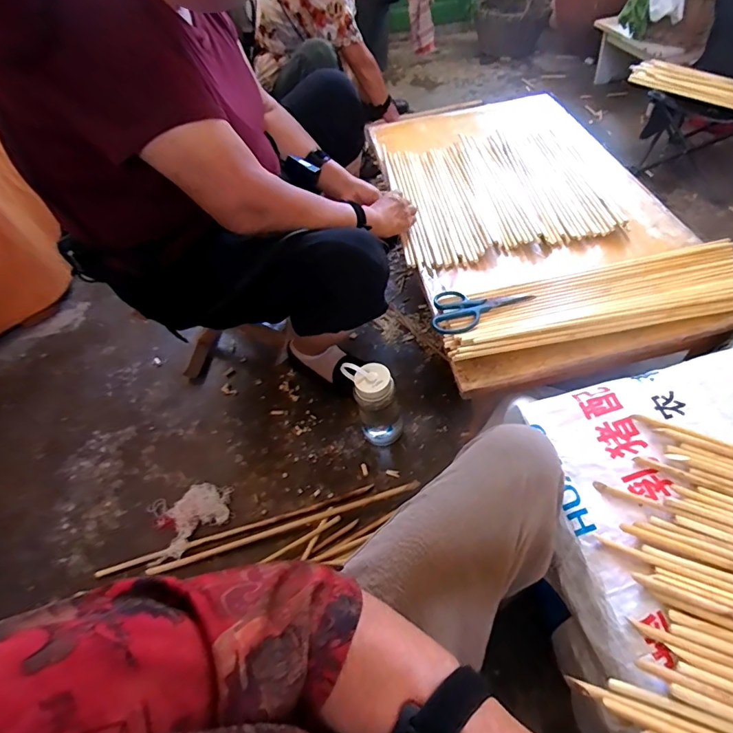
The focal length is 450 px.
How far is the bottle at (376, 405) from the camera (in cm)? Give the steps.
Edges: (364, 364), (392, 444)
Physical size ~ 16.6 cm
Size in the image = sqrt((392 - 364)**2 + (444 - 364)**2) = 85 px
Distance from the camera = focal length * physical size / size in the image = 450 * 16.6 / 85 = 87.9 cm
